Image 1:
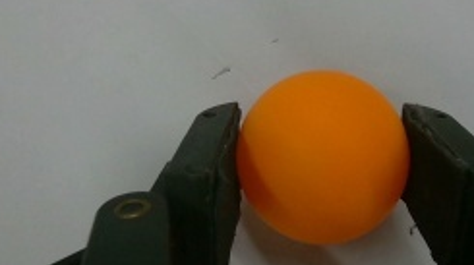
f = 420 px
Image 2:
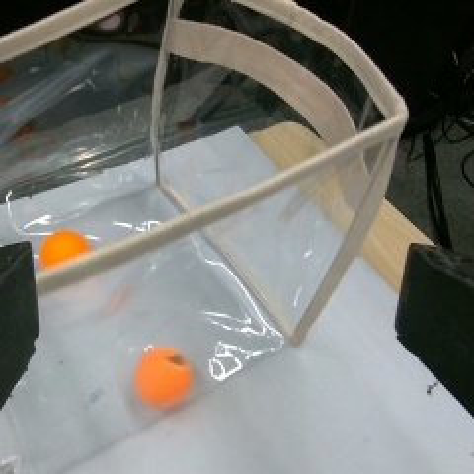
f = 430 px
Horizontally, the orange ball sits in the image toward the left.
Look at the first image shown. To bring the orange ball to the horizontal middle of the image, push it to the left.
